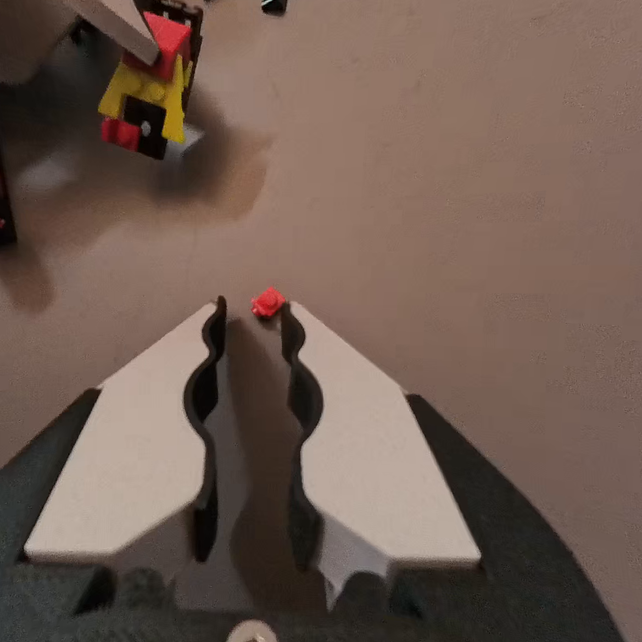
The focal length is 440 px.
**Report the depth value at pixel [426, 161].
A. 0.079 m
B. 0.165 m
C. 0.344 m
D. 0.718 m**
B

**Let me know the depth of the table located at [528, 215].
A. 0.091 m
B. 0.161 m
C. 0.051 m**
B

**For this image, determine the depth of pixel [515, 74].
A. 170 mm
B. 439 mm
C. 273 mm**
A

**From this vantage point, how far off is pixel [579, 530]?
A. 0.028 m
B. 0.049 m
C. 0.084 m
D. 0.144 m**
D

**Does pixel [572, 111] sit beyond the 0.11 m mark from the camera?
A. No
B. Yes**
B

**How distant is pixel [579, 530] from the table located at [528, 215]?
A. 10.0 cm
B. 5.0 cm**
A

